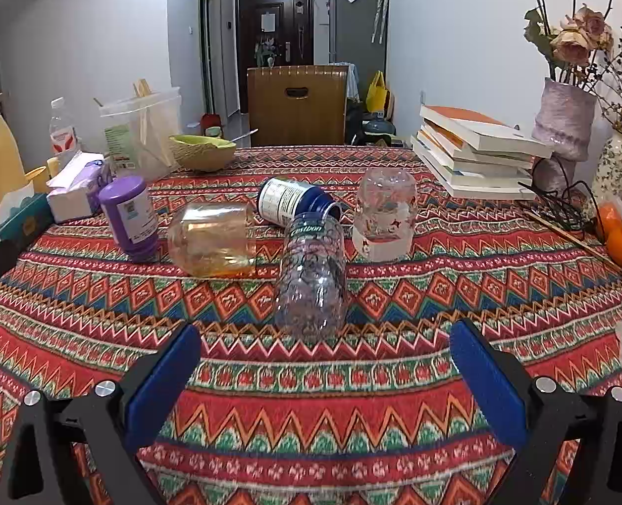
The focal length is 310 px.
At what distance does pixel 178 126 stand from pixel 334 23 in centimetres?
261.2

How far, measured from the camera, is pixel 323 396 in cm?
21.3

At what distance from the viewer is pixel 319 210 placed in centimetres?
33.9

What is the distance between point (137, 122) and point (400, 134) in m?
2.145

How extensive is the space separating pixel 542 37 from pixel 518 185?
0.286m

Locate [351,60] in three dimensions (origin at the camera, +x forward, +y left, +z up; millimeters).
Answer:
(2514, -375, 1853)

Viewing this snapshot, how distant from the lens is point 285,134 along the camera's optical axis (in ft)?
3.635

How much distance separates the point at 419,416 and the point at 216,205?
27.0 centimetres

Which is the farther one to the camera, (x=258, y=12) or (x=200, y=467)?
(x=258, y=12)

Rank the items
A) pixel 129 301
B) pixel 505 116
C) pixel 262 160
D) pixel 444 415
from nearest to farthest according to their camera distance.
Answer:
pixel 444 415 < pixel 129 301 < pixel 262 160 < pixel 505 116

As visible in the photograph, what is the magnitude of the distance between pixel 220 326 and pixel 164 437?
0.119 metres

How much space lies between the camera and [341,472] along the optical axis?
0.538 ft

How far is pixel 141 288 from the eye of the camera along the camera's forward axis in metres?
0.308

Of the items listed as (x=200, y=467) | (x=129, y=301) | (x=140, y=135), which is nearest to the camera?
(x=200, y=467)

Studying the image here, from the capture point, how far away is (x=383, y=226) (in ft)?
1.004

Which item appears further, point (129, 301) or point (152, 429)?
point (129, 301)

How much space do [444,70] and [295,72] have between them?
0.822m

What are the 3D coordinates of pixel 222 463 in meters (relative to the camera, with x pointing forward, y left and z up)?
(0.168, 0.063, -0.147)

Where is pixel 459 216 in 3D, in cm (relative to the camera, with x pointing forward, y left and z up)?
(41.0, -21.9, 5.1)

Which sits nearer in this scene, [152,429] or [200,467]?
[152,429]

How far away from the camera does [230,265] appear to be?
296 millimetres

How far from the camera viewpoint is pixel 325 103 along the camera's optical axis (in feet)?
3.432

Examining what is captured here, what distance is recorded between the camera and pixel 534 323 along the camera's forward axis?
0.806 ft
